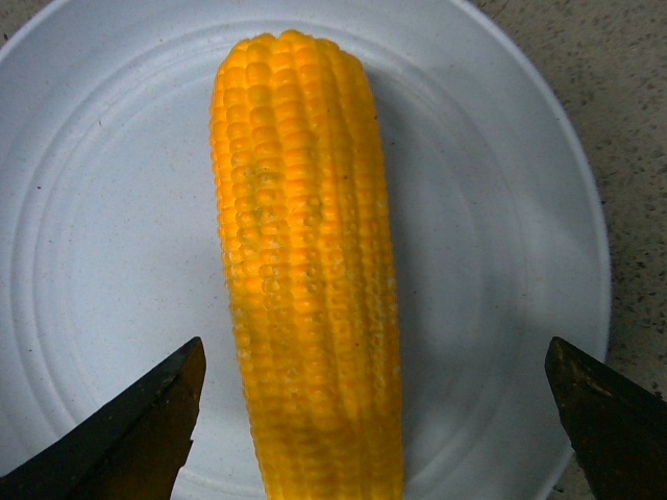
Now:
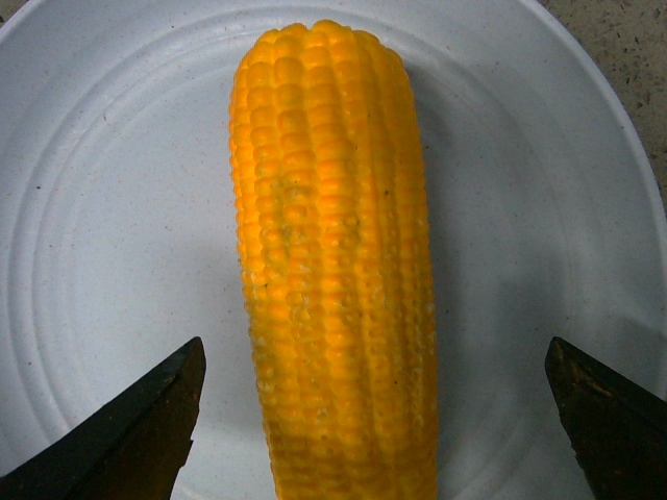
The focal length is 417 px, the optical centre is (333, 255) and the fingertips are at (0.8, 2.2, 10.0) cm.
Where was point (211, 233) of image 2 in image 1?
[197, 226]
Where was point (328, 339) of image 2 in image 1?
[296, 305]
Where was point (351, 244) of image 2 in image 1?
[315, 222]
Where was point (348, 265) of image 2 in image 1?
[312, 240]
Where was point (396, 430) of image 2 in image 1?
[359, 388]
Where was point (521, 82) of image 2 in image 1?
[473, 83]
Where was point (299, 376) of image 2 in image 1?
[271, 341]
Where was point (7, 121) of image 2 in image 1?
[11, 126]
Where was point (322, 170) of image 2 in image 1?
[288, 158]
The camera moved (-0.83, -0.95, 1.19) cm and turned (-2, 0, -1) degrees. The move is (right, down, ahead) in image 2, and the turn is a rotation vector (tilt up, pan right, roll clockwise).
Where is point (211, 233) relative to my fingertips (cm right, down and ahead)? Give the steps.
In image 1: (197, 226)
Lens distortion: small
Without the rotation = (197, 226) rotated by (2, 0, 1) degrees = (197, 209)
Disparity in y = 209 - 233 = -24 px
Pixels from centre = 209 - 255 = -46 px
Depth = (focal length * move down - pixels from centre * move ahead) / disparity = (417 * (-0.95) - (-46) * 1.19) / (-24) = (-396.15 - (-54.74)) / (-24) = -341.41 / (-24) = 14.2 cm
Right of the camera = (x - centre x) * depth / focal length = (211 - 333) * 14.2 / 417 = -4.2 cm
Down from the camera = (y - centre y) * depth / focal length = (233 - 255) * 14.2 / 417 = -0.7 cm
Offset = (right, down, depth) - fingertips = (-4.2, -0.7, 14.2) - (0.8, 2.2, 10.0) = (-5.0, -2.9, 4.2) cm
Would closing now pinch that exact spot? no
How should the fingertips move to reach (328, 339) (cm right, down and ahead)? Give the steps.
In image 1: (296, 305)
Lens distortion: small
Without the rotation = (296, 305) rotated by (2, 0, 1) degrees = (295, 290)
Disparity in y = 290 - 339 = -49 px
Pixels from centre = 290 - 255 = 35 px
Depth = (focal length * move down - pixels from centre * move ahead) / disparity = (417 * (-0.95) - 35 * 1.19) / (-49) = (-396.15 - 41.65) / (-49) = -437.8 / (-49) = 8.9 cm
Right of the camera = (x - centre x) * depth / focal length = (328 - 333) * 8.9 / 417 = -0.1 cm
Down from the camera = (y - centre y) * depth / focal length = (339 - 255) * 8.9 / 417 = 1.8 cm
Offset = (right, down, depth) - fingertips = (-0.1, 1.8, 8.9) - (0.8, 2.2, 10.0) = (-0.9, -0.4, -1.1) cm
Would closing now pinch that exact spot? yes
